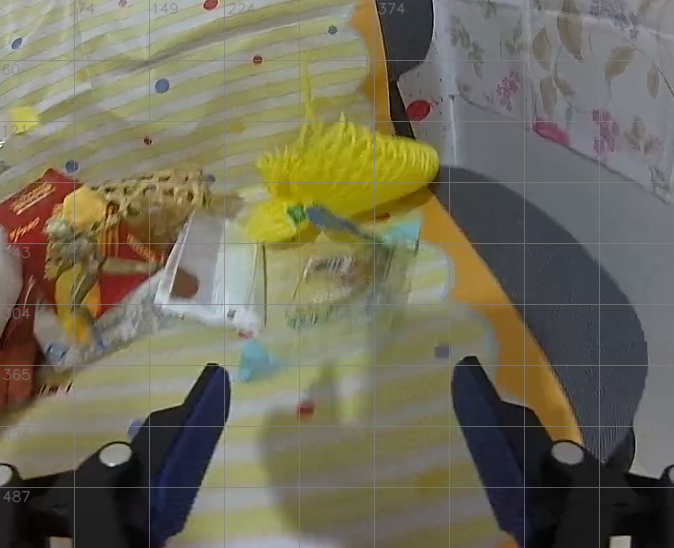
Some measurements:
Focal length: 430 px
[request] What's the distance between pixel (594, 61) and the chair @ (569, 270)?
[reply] about 320 millimeters
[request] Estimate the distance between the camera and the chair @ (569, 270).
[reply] about 243 millimeters
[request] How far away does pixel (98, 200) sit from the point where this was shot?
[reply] about 301 millimeters
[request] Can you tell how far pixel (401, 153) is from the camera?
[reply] about 330 millimeters
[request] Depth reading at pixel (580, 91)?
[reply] about 429 millimeters
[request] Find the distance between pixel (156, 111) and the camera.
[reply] about 385 millimeters
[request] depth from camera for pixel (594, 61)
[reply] about 385 millimeters
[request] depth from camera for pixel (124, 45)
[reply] about 345 millimeters
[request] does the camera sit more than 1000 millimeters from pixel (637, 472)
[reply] no
